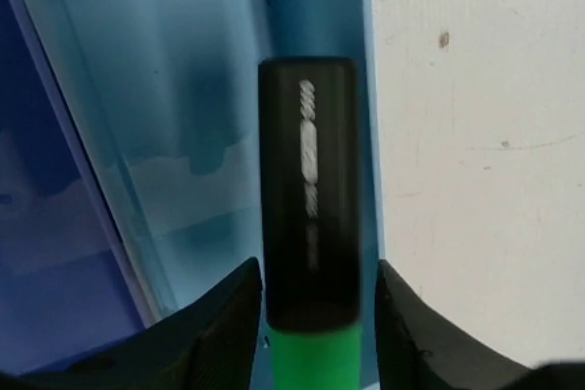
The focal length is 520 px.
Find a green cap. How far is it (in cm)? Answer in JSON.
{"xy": [315, 365], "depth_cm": 13.7}
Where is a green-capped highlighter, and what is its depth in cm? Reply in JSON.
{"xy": [306, 94], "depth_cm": 12.2}
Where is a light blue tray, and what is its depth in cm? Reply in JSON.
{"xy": [159, 11], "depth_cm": 17.0}
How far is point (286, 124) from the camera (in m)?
0.12
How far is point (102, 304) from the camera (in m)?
0.21
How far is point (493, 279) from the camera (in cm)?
32.4
